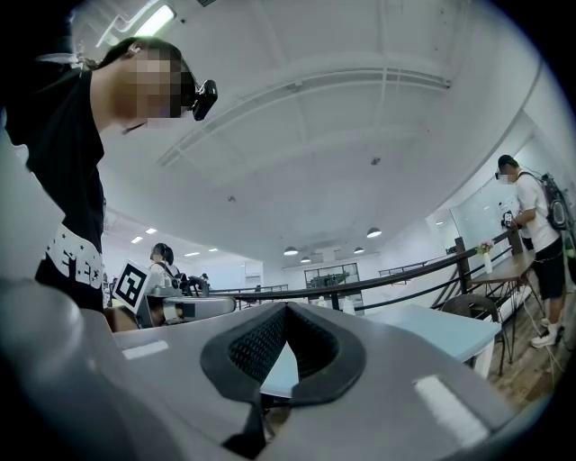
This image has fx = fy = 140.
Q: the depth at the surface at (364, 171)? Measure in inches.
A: 130.7 inches
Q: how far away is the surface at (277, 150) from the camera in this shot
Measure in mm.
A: 2635 millimeters
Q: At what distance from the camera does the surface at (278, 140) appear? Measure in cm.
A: 240.4 centimeters
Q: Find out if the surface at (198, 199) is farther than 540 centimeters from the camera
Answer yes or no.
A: no
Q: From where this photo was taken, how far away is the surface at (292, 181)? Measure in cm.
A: 354.4 centimeters
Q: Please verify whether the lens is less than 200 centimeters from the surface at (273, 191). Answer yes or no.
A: no
